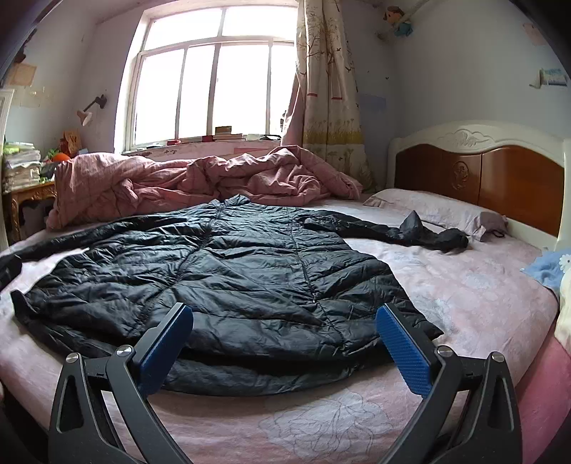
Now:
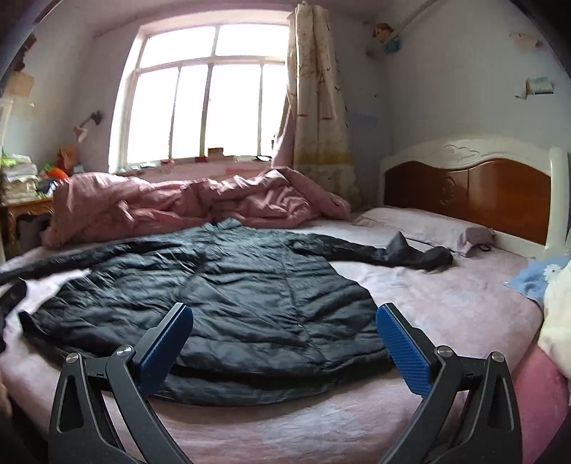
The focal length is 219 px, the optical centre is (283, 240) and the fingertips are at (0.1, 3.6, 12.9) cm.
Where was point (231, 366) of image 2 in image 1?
[234, 347]
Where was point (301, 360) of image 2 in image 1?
[316, 340]
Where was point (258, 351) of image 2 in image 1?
[266, 328]
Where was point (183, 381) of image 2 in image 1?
[176, 364]
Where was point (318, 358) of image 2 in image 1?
[336, 338]
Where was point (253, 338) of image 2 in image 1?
[261, 313]
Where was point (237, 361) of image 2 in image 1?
[240, 341]
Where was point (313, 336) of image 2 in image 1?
[330, 313]
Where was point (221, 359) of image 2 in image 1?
[222, 338]
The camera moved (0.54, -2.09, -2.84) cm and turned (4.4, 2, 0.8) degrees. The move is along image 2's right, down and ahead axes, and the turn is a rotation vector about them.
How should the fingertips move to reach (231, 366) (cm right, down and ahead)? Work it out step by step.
Match in image 1: (234, 347)
Lens distortion: too large to triangulate
Depth by eye ≈ 16.3 cm
Right of the camera ≈ -4.5 cm
Down from the camera ≈ 10.9 cm
Offset = (right, down, depth) - fingertips = (-4.5, 10.9, 16.3) - (0.1, 3.6, 12.9) = (-4.6, 7.3, 3.4) cm
Is that point where the fingertips would close? no
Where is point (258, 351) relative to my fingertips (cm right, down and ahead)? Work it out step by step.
Match in image 1: (266, 328)
Lens distortion: too large to triangulate
Depth by eye ≈ 18.9 cm
Right of the camera ≈ -2.4 cm
Down from the camera ≈ 10.5 cm
Offset = (right, down, depth) - fingertips = (-2.4, 10.5, 18.9) - (0.1, 3.6, 12.9) = (-2.5, 6.9, 6.0) cm
Is that point where the fingertips would close? no
